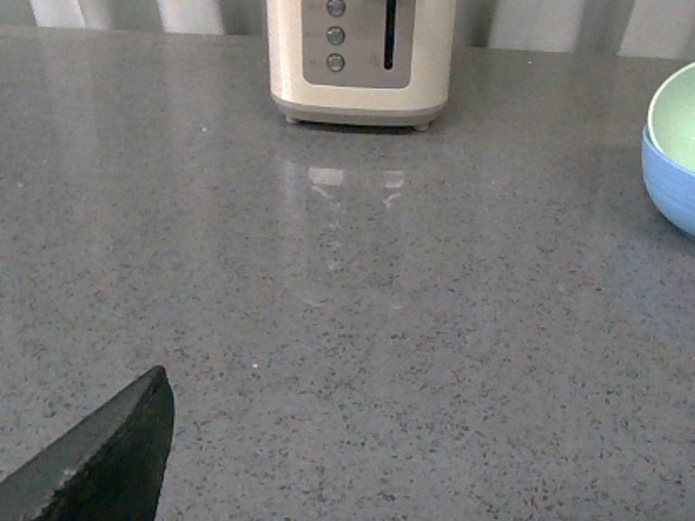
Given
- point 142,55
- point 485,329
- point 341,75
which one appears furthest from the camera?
point 142,55

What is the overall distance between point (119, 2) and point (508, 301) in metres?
0.672

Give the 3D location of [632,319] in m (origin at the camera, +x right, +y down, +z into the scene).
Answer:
(0.151, 0.032, 0.347)

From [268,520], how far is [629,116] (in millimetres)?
519

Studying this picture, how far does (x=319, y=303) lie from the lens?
36.0 cm

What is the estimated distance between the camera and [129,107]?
60.9cm

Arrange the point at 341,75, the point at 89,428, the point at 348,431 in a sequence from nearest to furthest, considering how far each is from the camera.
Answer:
the point at 89,428, the point at 348,431, the point at 341,75

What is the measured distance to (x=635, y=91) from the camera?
67.3 cm

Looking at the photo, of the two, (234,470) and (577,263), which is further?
(577,263)

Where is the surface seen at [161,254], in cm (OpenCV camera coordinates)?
(-11.0, -0.4, 40.0)

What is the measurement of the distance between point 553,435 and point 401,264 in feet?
0.476

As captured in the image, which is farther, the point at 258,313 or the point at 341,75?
the point at 341,75

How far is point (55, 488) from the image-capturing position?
0.074 meters

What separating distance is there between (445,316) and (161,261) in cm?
16.9

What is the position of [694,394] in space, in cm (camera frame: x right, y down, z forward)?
(16.0, 6.2, 30.0)

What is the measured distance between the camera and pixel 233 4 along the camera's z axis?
79.5cm

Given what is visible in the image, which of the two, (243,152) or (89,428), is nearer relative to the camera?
(89,428)

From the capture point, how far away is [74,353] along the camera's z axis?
326 mm

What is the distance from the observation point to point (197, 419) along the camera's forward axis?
0.288 m

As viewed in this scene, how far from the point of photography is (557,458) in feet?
0.883

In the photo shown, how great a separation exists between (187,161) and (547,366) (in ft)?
1.047

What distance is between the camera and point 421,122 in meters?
0.545

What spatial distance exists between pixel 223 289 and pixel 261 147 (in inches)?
7.74
